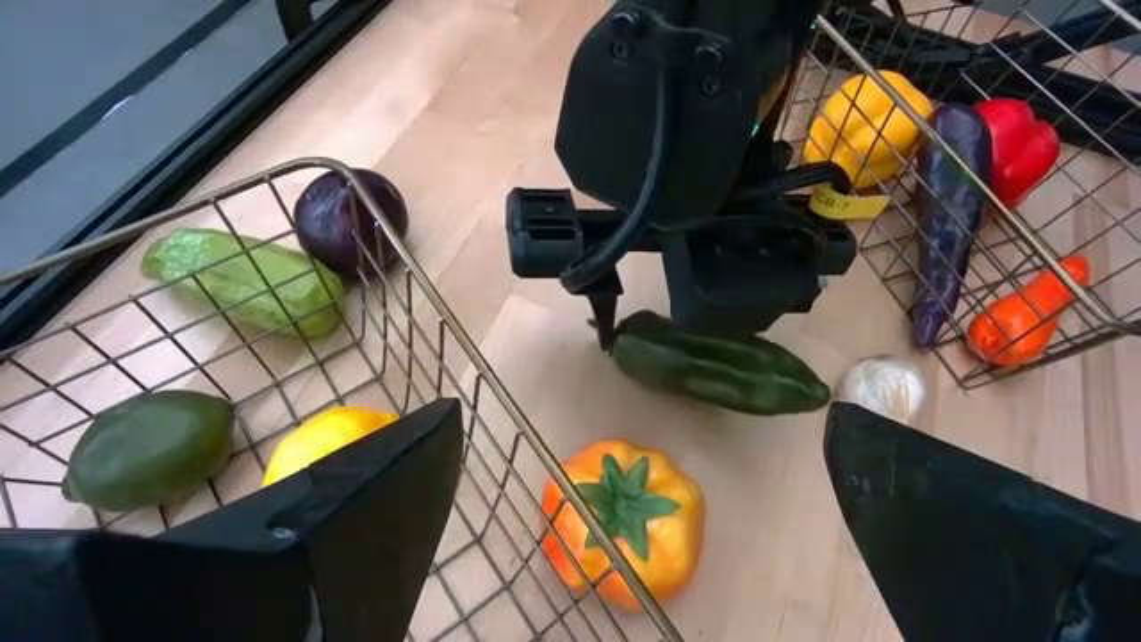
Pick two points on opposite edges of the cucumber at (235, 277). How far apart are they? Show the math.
True size ≈ 12.5 cm
Edges: (146, 249), (337, 309)
Size in the image = √((337 − 146)² + (309 − 249)²) = 200 px
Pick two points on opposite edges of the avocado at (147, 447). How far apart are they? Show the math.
True size ≈ 5.5 cm
Edges: (147, 393), (147, 505)
Size in the image = 505 − 393 = 112 px
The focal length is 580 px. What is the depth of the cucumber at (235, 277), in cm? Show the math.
Distance = focal length × true size ÷ size in the image = 580 × 12.5 ÷ 200 = 36.2 cm
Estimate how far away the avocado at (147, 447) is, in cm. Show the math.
Distance = focal length × true size ÷ size in the image = 580 × 5.5 ÷ 112 = 28.5 cm
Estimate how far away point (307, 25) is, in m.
0.518
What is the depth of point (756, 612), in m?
0.305
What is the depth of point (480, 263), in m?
0.410
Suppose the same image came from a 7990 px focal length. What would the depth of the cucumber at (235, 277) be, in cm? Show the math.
Distance = focal length × true size ÷ size in the image = 7990 × 12.5 ÷ 200 = 499.4 cm
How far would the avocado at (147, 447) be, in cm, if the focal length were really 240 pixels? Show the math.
Distance = focal length × true size ÷ size in the image = 240 × 5.5 ÷ 112 = 11.8 cm
